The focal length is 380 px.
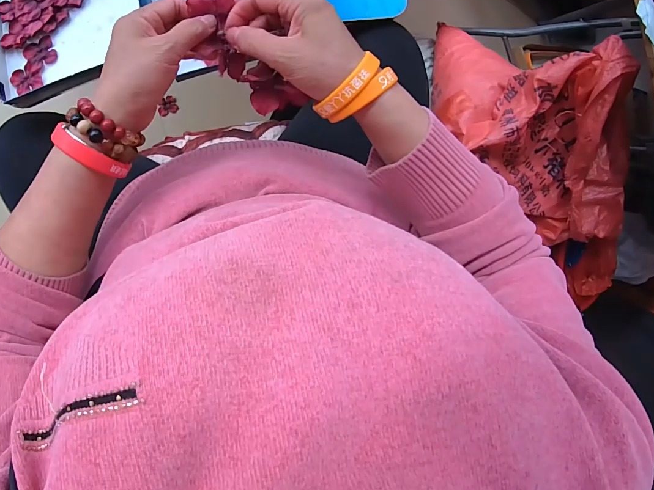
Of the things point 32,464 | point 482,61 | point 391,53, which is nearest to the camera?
point 32,464

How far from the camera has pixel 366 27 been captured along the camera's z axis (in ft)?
1.626

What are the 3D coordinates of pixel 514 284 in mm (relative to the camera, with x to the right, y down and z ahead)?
(149, 29, 267)

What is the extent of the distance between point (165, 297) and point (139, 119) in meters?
0.155

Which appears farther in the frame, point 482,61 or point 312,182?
point 482,61

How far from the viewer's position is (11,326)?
0.191 m

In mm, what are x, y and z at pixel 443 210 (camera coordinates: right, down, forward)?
(93, -28, 289)

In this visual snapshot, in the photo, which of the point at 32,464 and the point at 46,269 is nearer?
the point at 32,464

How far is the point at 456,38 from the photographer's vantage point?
2.470ft

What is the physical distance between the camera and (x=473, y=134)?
65.8cm

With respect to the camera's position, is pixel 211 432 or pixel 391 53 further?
pixel 391 53

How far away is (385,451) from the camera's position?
13.6cm

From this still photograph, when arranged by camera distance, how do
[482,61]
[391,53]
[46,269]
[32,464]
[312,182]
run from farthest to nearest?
[482,61]
[391,53]
[312,182]
[46,269]
[32,464]

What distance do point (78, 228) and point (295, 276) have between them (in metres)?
0.176

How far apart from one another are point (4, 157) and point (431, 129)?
568 mm

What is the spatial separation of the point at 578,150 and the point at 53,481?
31.63 inches

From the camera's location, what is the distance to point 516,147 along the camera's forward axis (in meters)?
0.644

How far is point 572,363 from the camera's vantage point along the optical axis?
0.170 metres

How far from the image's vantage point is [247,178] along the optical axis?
11.12 inches

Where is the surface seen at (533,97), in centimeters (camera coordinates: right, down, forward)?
(40.3, -27.1, 59.1)

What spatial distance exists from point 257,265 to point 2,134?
1.750 ft

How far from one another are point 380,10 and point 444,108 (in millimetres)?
284

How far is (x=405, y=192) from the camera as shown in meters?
0.294
